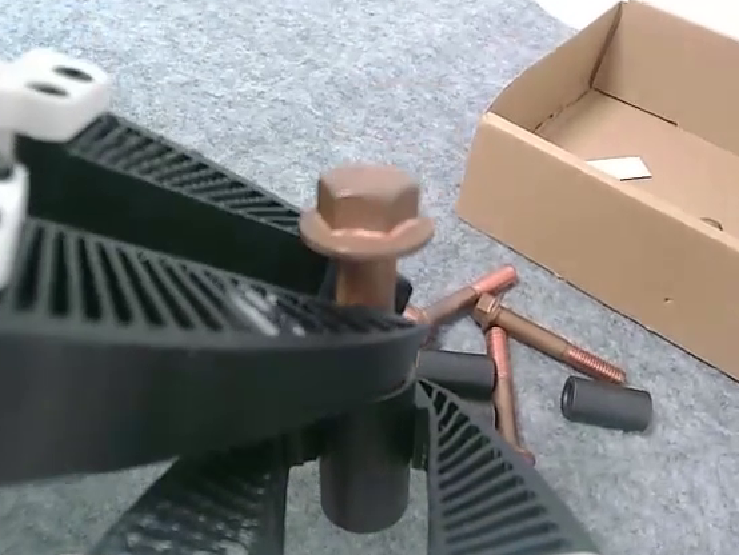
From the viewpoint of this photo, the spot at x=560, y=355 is 27.6 centimeters away.
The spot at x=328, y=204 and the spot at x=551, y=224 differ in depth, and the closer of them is the spot at x=328, y=204.
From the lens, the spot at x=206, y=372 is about 7.0 centimeters away.
